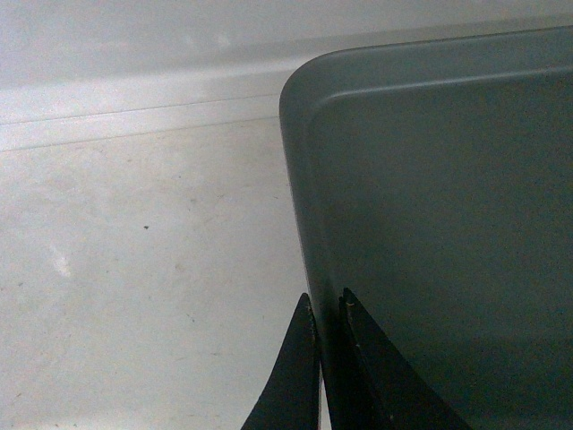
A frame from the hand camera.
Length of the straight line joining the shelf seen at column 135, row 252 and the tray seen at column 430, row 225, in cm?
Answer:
17.0 cm
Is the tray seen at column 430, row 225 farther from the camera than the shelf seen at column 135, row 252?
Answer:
no
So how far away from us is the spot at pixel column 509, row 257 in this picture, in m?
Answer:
0.109 m
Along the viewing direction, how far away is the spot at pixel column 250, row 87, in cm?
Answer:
27.4 cm
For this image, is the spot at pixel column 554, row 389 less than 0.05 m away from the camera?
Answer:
no
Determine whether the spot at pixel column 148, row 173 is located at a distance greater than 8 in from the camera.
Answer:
yes
